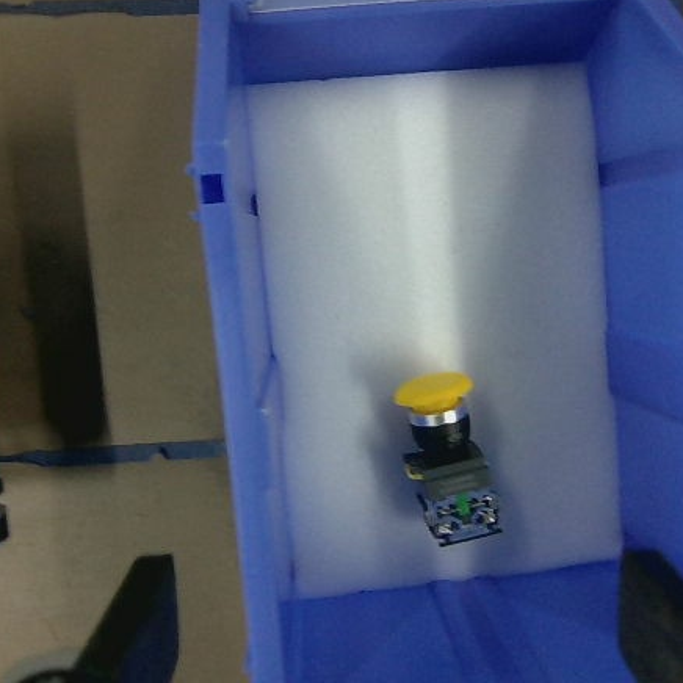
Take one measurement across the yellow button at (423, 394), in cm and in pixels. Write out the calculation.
Real size ≈ 3.8 cm
Opposite edges: (394, 399), (471, 388)
Apparent size = sqrt((471 - 394)^2 + (399 - 388)^2) = 78 px
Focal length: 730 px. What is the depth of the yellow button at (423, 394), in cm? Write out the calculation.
Distance = focal length * real size / apparent size = 730 * 3.8 / 78 = 35.6 cm
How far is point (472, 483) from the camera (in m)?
0.346
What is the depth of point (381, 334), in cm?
37.3
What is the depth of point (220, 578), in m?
0.410
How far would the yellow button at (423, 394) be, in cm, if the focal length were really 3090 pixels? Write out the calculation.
Distance = focal length * real size / apparent size = 3090 * 3.8 / 78 = 150.5 cm
